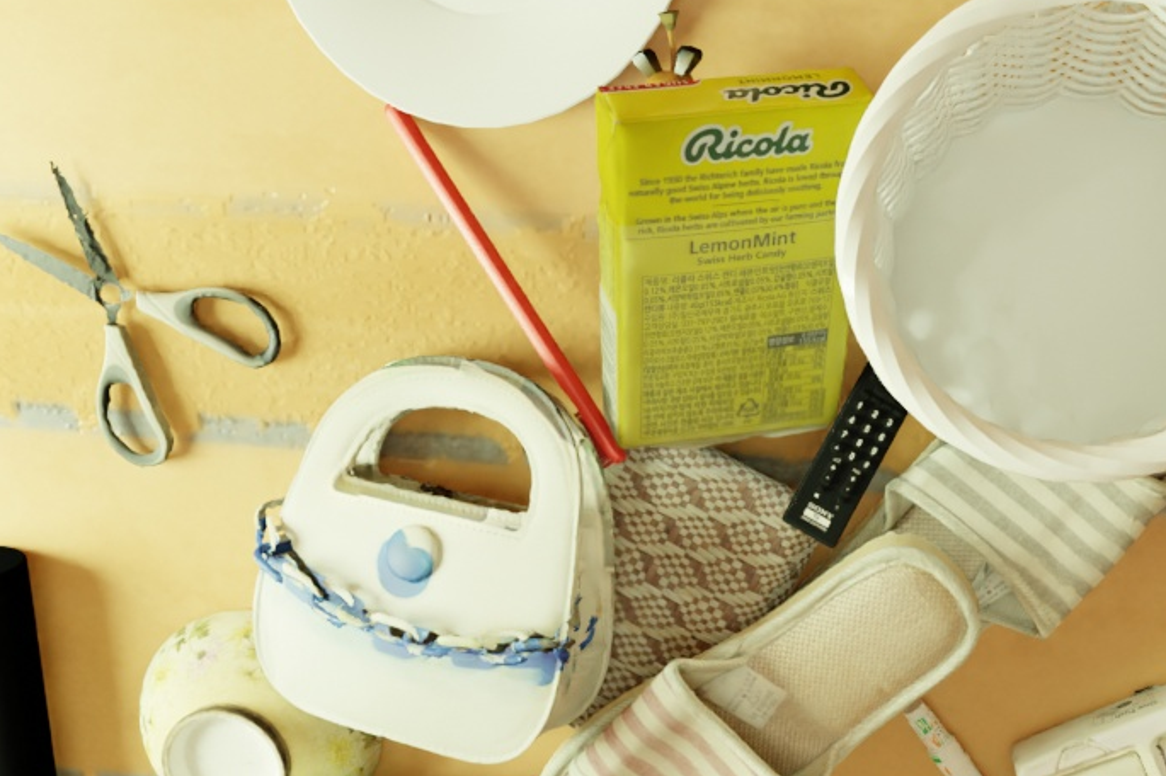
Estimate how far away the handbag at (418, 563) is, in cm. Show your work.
Edges: (449, 356), (449, 759)
True size across the line of sight ≈ 20.7 cm
Size in the image = 759 - 356 = 403 px
Focal length ≈ 1560 px
Distance = focal length × true size / size in the image = 1560 × 20.7 / 403 = 80.1 cm
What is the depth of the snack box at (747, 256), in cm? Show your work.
Edges: (731, 77), (731, 441)
True size across the line of sight ≈ 17.2 cm
Size in the image = 441 - 77 = 364 px
Distance = focal length × true size / size in the image = 1560 × 17.2 / 364 = 73.7 cm
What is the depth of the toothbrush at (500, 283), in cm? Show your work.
Edges: (396, 108), (617, 462)
True size across the line of sight ≈ 21.1 cm
Size in the image = √((617 - 396)² + (462 - 108)²) = 417 px
Distance = focal length × true size / size in the image = 1560 × 21.1 / 417 = 78.9 cm
